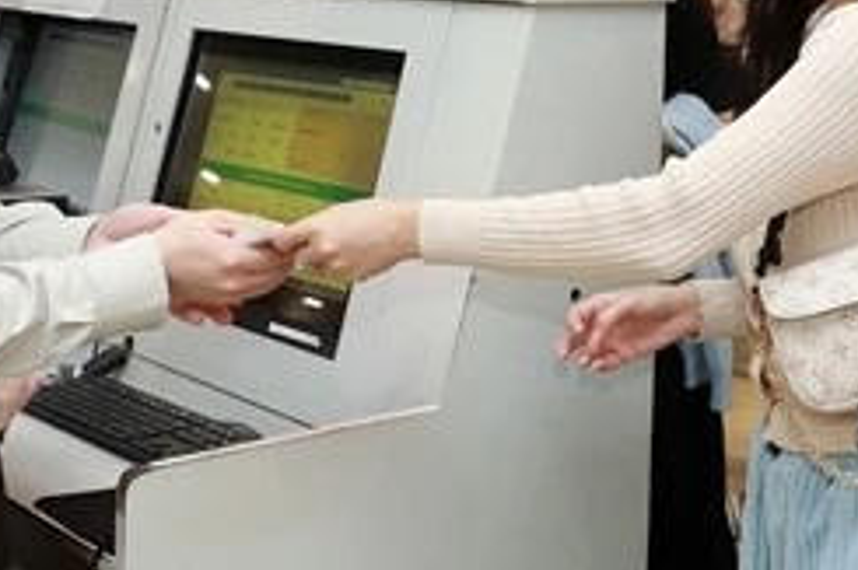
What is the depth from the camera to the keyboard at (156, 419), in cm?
232.2
